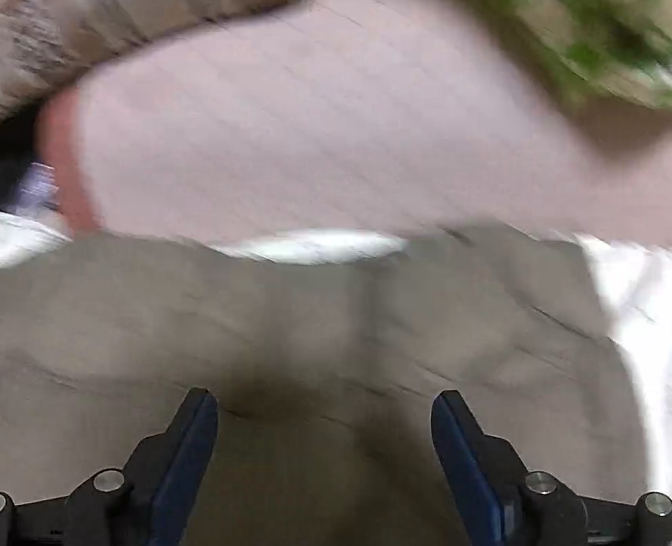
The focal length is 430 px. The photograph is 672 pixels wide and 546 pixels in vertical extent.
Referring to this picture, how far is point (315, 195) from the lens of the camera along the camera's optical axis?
35.9 centimetres

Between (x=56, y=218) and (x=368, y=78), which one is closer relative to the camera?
(x=368, y=78)

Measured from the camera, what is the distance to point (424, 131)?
0.320 m

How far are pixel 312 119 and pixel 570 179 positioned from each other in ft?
0.729

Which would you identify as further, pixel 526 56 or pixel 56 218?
pixel 56 218

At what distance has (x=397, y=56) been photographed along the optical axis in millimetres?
309

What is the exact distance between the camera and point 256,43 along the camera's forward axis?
324 millimetres

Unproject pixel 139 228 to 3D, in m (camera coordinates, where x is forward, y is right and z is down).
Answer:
(0.401, -0.200, -0.046)

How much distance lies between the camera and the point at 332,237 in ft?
1.227

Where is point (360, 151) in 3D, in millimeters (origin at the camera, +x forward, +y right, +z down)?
(333, 20, -98)

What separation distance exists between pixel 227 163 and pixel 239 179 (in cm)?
1.8

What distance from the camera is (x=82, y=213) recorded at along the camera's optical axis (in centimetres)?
40.5

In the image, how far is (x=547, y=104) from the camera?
29.5cm

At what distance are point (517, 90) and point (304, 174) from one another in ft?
0.626

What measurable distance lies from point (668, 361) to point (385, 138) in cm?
28.3

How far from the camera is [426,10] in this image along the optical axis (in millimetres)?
308

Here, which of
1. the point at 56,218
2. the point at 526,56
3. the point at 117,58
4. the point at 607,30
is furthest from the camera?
the point at 56,218

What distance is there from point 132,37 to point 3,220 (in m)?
0.301

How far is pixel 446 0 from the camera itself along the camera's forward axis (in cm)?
30.8

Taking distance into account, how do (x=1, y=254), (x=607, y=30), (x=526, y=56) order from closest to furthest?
(x=607, y=30) → (x=526, y=56) → (x=1, y=254)

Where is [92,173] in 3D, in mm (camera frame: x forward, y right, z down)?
(374, -245, -102)

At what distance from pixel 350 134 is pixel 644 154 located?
26.2 cm

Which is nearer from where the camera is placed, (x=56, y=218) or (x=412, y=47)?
(x=412, y=47)
